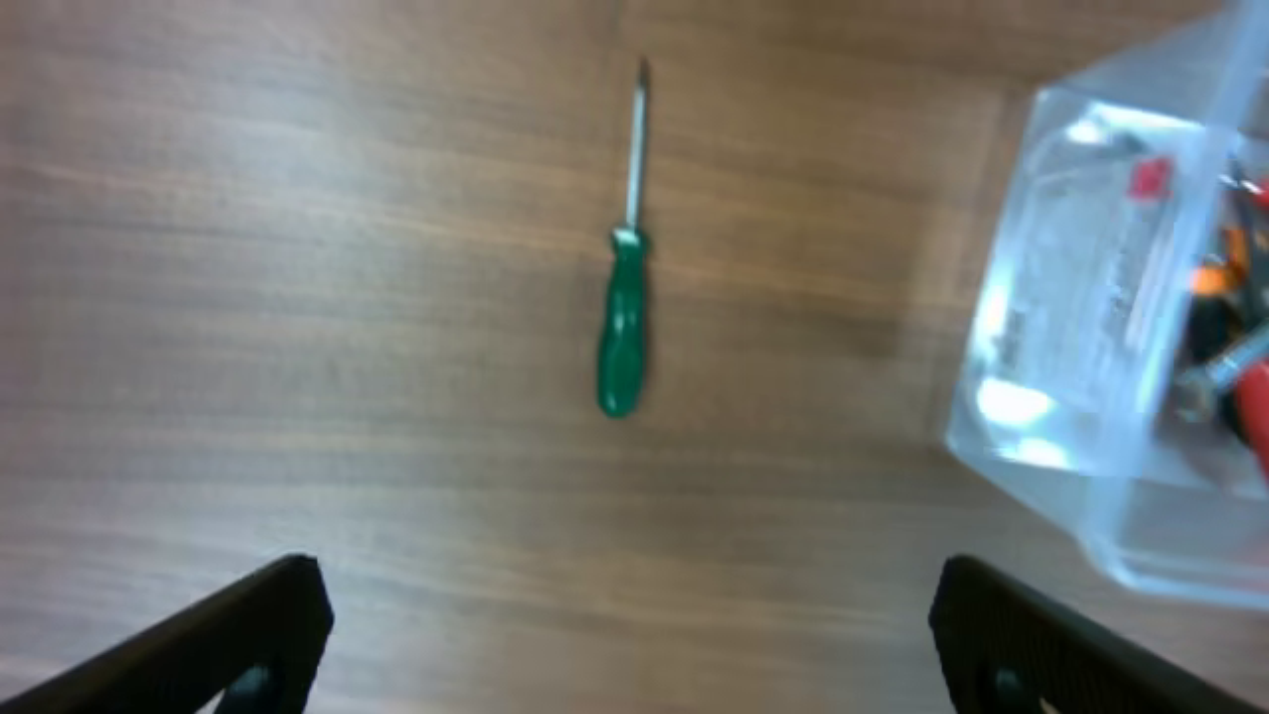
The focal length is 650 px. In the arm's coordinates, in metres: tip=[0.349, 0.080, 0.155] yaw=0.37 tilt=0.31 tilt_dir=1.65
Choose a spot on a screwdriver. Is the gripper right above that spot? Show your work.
Screwdriver: at (623, 344)
Spot straight below the gripper: (595, 382)
Error right in the image ≈ 0.012 m
Error up in the image ≈ 0.016 m
Image right, in the arm's axes = (cos(yaw), sin(yaw)) = (cos(0.37), sin(0.37)) = (0.932, 0.362)
Image up, in the arm's axes = (-sin(yaw), cos(yaw)) = (-0.362, 0.932)
Move = error right × image right + error up × image up = 0.012 × (0.932, 0.362) + 0.016 × (-0.362, 0.932) = (0.005, 0.019) m
Goal = tip + move = (0.349, 0.080) + (0.005, 0.019) = (0.354, 0.099) m
Distance to move = √(0.005² + 0.019²) = 0.01965 m
Lined up (within 0.02 m)? 0.01965 < 0.02, so yes
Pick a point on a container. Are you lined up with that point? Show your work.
Container: at (1081, 439)
Spot straight below the gripper: (595, 382)
Error right in the image ≈ 0.149 m
Error up in the image ≈ -0.006 m
Image right, in the arm's axes = (cos(yaw), sin(yaw)) = (cos(0.37), sin(0.37)) = (0.932, 0.362)
Image up, in the arm's axes = (-sin(yaw), cos(yaw)) = (-0.362, 0.932)
Move = error right × image right + error up × image up = 0.149 × (0.932, 0.362) + (-0.006) × (-0.362, 0.932) = (0.141, 0.048) m
Goal = tip + move = (0.349, 0.080) + (0.141, 0.048) = (0.490, 0.128) m
Distance to move = √(0.141² + 0.048²) = 0.149 m
Lined up (within 0.02 m)? 0.149 ≥ 0.02, so no
